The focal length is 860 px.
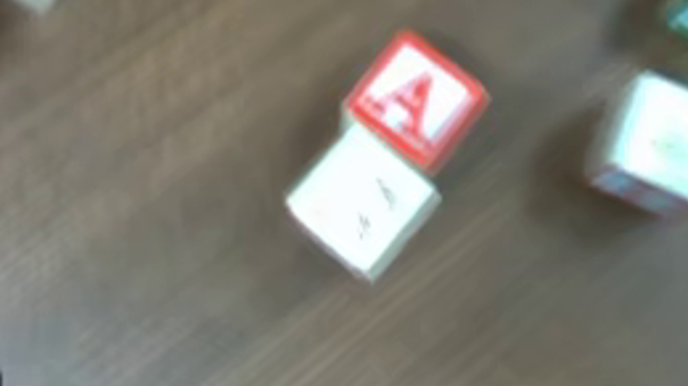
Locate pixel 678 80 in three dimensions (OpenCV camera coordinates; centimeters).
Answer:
(11.0, -3.7, 27.2)

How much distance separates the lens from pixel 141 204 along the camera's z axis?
0.266 meters

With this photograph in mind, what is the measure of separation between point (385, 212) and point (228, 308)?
0.192 feet

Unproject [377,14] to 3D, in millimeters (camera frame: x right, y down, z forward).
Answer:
(11, -58, 275)

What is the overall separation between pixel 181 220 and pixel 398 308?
0.231 ft

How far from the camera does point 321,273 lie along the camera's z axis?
264 mm

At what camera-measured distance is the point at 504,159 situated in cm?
26.8

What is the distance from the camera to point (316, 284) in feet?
0.863

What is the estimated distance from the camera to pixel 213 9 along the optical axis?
276mm

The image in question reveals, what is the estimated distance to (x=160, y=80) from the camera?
0.893 ft

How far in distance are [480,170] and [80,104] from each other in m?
0.125

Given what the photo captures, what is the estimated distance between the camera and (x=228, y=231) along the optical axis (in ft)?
0.870

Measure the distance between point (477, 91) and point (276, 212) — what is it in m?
0.072

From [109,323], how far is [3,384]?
33 millimetres

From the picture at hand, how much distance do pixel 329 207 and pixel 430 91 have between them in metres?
0.043

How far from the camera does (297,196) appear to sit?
237 millimetres

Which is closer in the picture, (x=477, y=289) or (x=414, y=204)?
(x=414, y=204)

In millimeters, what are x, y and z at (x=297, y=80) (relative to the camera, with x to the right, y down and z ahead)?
(-14, -36, 272)

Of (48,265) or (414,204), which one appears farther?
(48,265)

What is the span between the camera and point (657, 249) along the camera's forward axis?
264 mm
